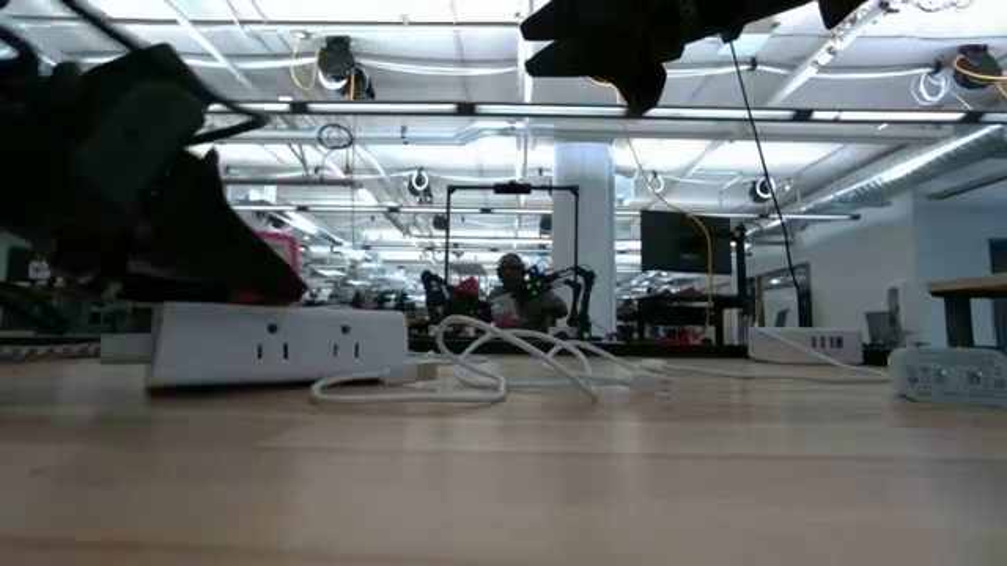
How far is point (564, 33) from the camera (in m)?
0.32
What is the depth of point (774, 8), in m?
0.34
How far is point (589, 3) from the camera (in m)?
0.32
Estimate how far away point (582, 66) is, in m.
0.37
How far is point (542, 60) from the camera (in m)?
0.37
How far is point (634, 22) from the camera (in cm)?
30.8
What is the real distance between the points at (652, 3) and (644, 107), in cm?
11.9
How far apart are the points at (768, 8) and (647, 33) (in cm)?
7.6
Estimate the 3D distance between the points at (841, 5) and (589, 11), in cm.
16.8
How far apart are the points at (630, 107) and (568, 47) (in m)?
0.07
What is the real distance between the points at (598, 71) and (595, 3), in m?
0.06
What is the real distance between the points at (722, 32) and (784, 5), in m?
0.04
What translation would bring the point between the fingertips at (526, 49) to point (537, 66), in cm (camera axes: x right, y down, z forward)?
0.9, 0.4, 1.9
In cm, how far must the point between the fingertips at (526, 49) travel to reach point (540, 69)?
2.2
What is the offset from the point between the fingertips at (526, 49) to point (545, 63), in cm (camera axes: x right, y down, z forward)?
1.4, 0.2, 1.8
